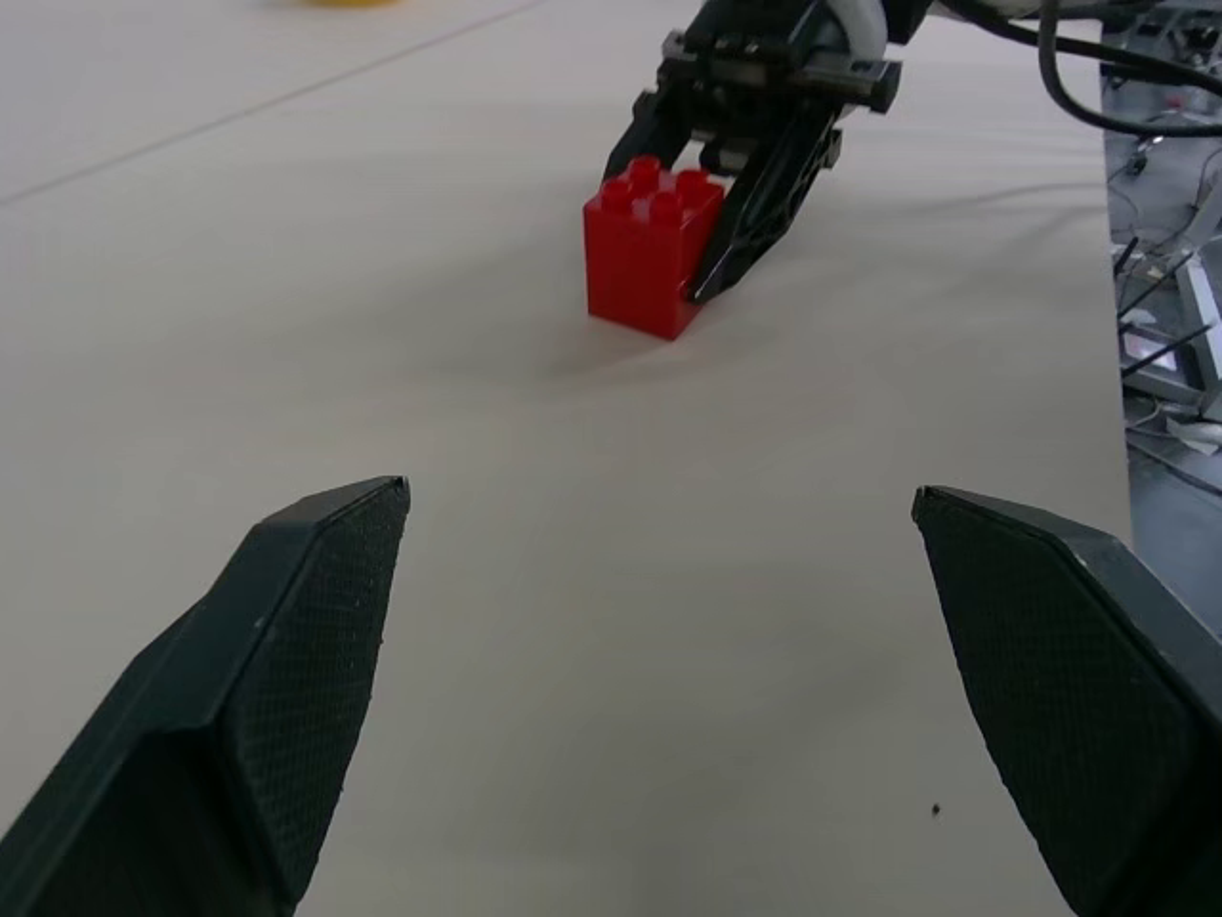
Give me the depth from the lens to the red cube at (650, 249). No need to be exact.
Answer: 23 cm or so.
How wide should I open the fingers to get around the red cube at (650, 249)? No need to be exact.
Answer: Looks like 4 cm.
